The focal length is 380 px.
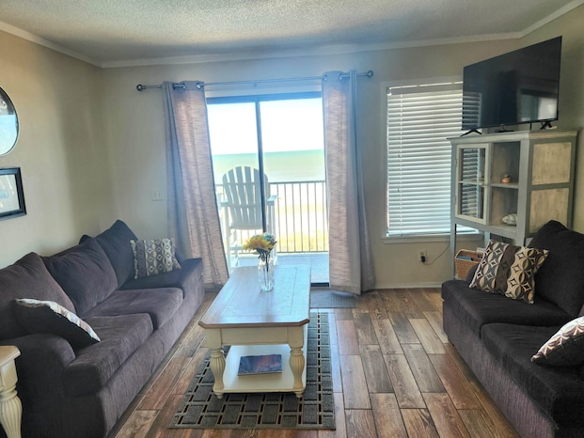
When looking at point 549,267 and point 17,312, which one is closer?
point 17,312

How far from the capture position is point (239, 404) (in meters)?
2.30

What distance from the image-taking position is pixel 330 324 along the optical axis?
10.9 feet

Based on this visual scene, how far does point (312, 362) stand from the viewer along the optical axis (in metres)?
2.73

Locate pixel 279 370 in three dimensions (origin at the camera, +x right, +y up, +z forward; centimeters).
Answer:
(-8, -97, 243)

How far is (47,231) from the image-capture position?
10.2ft

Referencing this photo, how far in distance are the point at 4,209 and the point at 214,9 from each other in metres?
2.03

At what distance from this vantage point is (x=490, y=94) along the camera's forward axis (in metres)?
3.25

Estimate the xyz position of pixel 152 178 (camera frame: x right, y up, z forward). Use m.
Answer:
(-1.52, 0.45, 4.14)

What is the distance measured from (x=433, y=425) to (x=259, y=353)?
3.91 feet

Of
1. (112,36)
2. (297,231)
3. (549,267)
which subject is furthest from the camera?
(297,231)

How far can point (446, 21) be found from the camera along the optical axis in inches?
123

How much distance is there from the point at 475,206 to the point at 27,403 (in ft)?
11.5

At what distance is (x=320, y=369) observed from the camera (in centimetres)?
263

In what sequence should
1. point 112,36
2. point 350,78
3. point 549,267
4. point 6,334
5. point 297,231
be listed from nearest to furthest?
point 6,334
point 549,267
point 112,36
point 350,78
point 297,231

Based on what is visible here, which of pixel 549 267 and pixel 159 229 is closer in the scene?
pixel 549 267

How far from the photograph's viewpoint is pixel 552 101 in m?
2.77

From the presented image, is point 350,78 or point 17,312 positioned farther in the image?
point 350,78

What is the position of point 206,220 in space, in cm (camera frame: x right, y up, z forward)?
(-92, -2, 409)

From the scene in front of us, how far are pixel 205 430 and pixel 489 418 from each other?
157cm

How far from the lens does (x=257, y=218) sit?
4.35 m

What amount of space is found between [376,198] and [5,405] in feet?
10.9

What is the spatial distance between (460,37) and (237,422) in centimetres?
375
